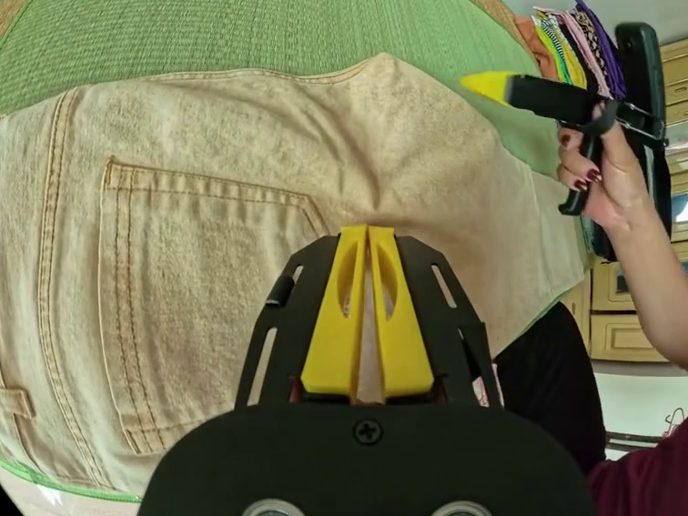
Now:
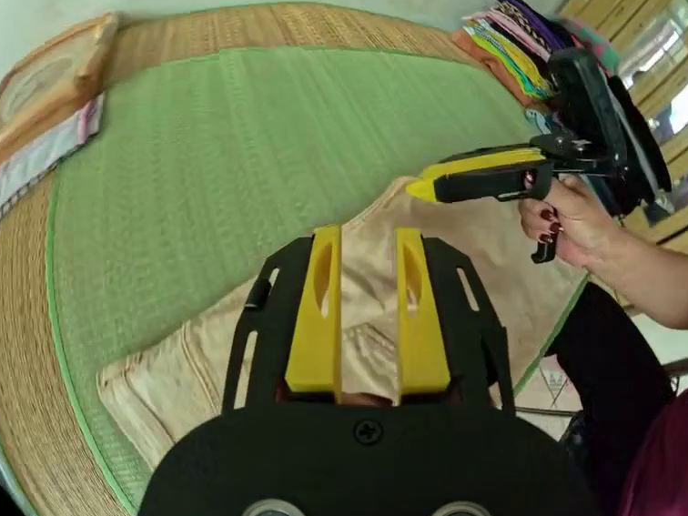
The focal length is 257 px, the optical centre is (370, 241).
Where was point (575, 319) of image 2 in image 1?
[537, 333]
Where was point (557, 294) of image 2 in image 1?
[536, 293]
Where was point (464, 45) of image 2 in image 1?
[525, 32]
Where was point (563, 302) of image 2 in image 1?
[539, 306]
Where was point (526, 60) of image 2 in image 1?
[579, 71]
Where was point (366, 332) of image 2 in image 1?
[302, 208]
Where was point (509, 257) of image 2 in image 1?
[506, 221]
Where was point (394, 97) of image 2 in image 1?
[442, 17]
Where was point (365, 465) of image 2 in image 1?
on the gripper
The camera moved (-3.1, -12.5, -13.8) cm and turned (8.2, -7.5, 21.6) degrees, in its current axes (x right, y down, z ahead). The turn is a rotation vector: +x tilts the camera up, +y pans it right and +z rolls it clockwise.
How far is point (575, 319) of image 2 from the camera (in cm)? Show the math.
Same point in image 1: (537, 333)
Lens distortion: too large to triangulate
Depth ≈ 69.2 cm
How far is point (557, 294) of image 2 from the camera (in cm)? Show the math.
Same point in image 1: (536, 293)
Lens distortion: too large to triangulate
Depth ≈ 61.0 cm
